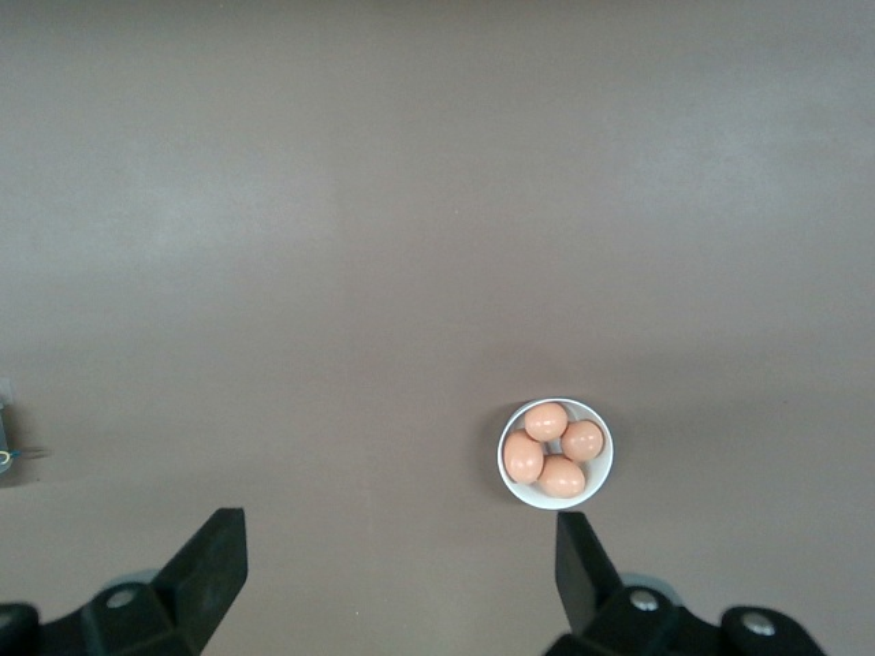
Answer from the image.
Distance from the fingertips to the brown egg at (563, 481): three hundred ninety-three millimetres.
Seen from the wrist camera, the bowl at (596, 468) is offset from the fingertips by one hundred seventy-three millimetres right.
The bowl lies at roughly five hundred thirty-seven millimetres from the camera.
